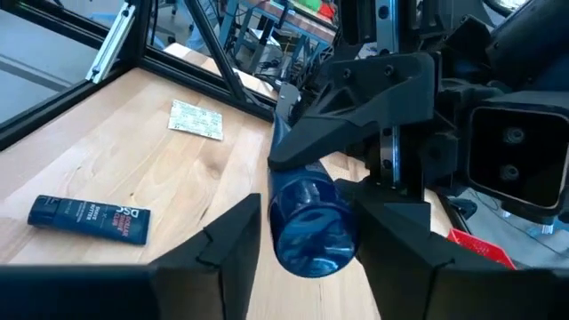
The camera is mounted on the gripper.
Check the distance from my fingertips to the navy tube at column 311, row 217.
0.022 meters

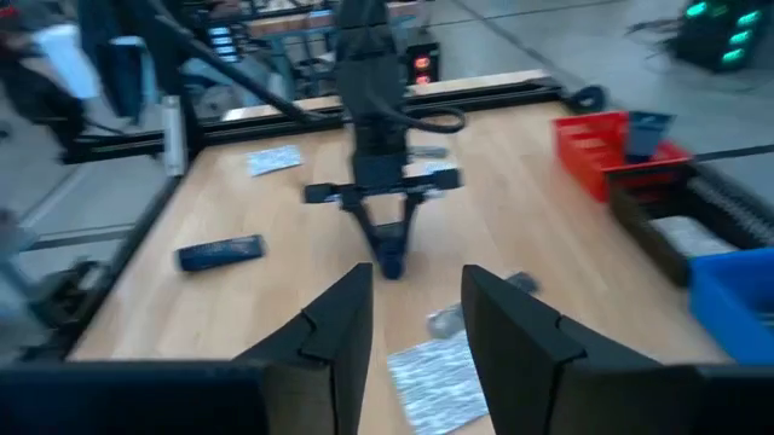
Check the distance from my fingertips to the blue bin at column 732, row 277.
0.392 meters

